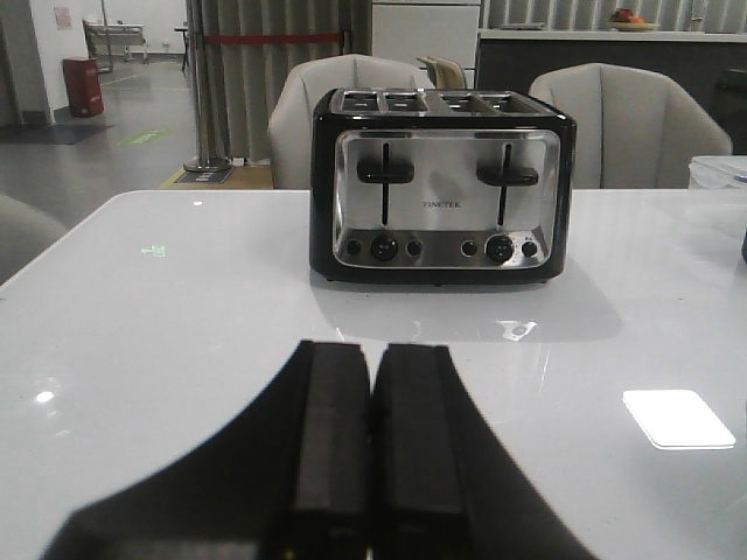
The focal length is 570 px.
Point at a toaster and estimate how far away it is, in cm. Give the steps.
Pixel: (441, 186)
Opposite edges: (310, 184), (569, 189)
Size in pixels = √((569 - 310)² + (189 - 184)²) = 259 px
Real size ≈ 25.0 cm
Depth = focal length × real size / size in pixels = 570 × 25.0 / 259 = 55.0 cm
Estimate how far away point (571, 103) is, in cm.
132.2
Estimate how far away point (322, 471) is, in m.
0.08
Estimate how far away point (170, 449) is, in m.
0.37
